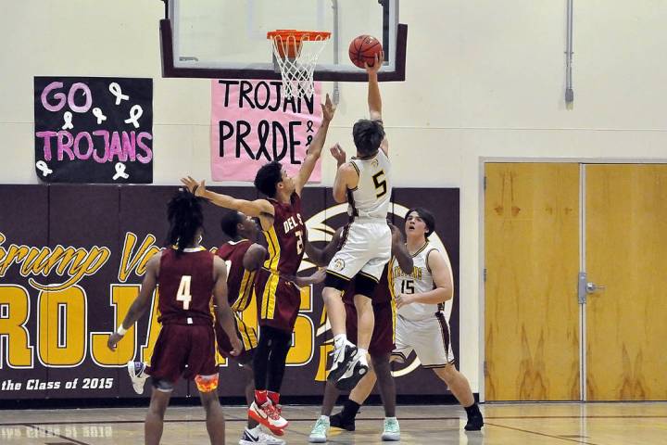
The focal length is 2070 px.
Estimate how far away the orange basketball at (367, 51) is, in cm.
1608.6
